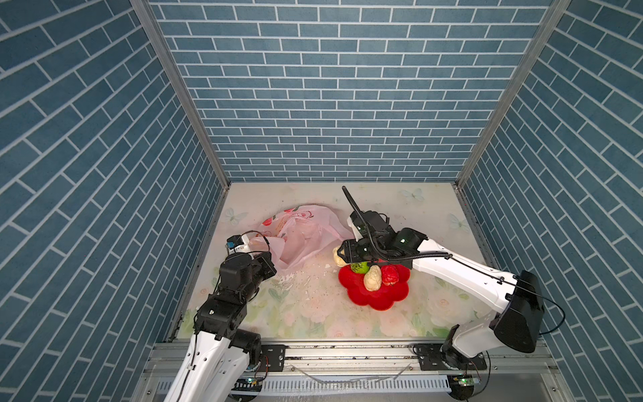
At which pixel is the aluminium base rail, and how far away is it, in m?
(514, 379), 0.763 m
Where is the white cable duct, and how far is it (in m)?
(423, 381), 0.718 m
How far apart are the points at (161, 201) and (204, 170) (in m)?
0.308
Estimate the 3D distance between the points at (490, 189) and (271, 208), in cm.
96.3
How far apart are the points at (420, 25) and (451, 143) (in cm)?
51.1
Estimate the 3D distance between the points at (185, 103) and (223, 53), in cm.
24.5
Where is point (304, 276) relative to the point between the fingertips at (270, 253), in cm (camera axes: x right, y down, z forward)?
8.7, 12.0, 16.2
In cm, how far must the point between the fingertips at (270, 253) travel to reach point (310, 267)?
23.3
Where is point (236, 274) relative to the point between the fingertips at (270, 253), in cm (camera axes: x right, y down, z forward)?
-1.3, 0.0, -23.4
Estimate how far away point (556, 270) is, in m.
0.734
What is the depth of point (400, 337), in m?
0.801
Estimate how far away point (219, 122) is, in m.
1.014
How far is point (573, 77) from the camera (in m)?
0.684
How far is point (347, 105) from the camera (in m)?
0.955
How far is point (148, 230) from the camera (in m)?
0.747
